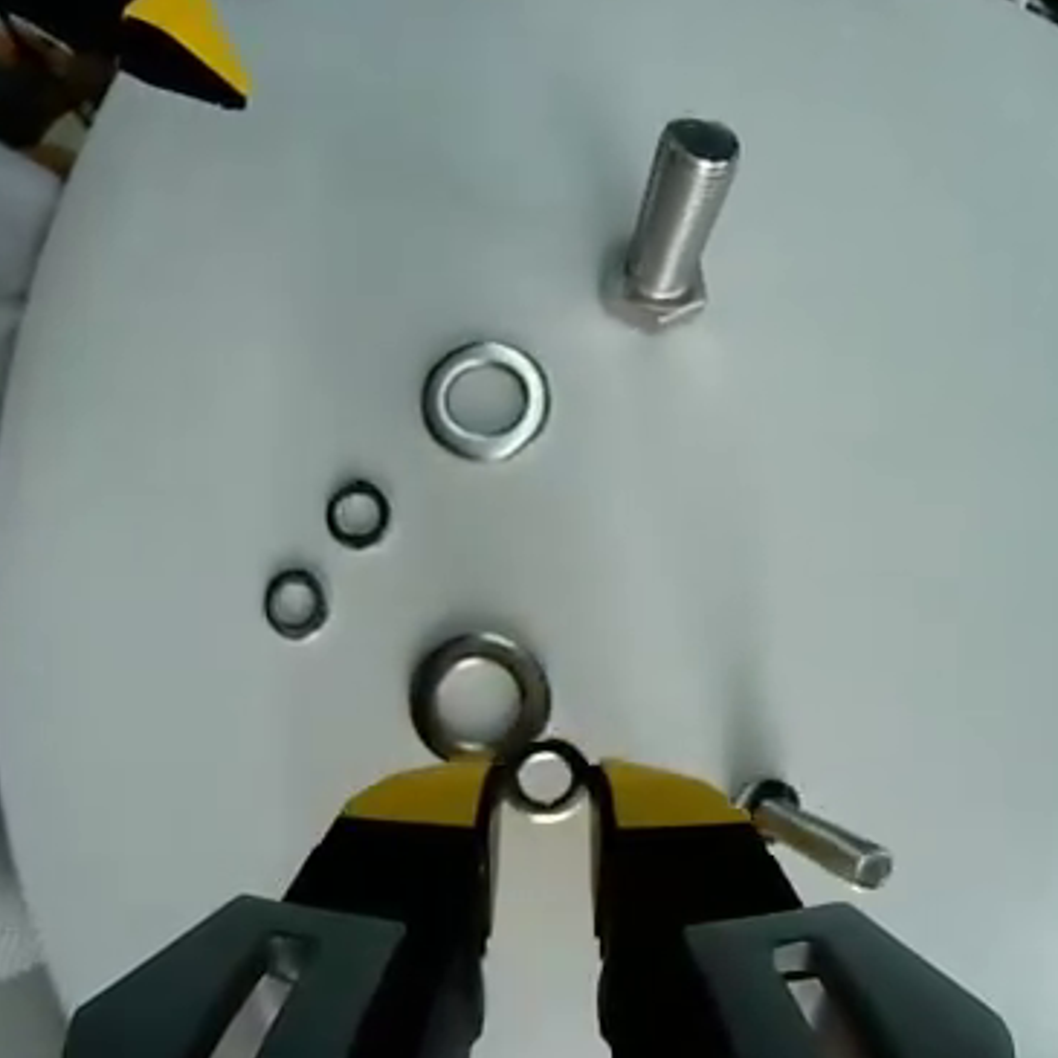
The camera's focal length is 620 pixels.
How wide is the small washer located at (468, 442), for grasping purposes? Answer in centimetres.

3.4 centimetres

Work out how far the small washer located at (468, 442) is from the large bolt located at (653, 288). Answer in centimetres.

6.7 centimetres

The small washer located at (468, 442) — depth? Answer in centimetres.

16.4 centimetres

